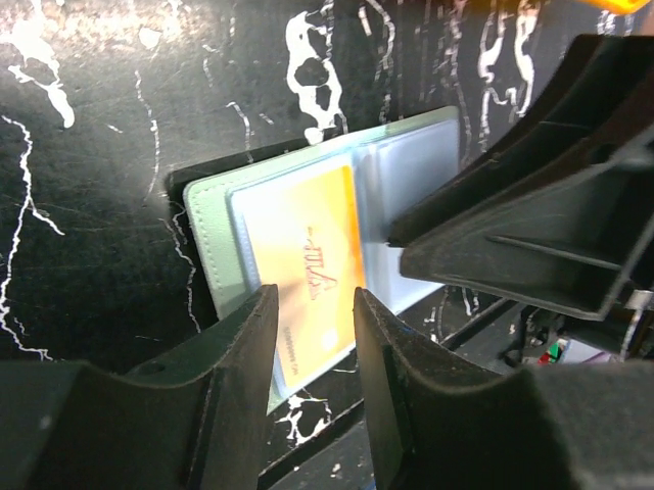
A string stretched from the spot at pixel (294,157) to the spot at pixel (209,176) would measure 3.5 cm.
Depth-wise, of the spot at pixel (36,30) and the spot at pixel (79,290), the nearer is the spot at pixel (36,30).
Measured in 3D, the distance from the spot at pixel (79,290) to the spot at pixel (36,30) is 7.4 cm.
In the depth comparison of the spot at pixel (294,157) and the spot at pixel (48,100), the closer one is the spot at pixel (48,100).
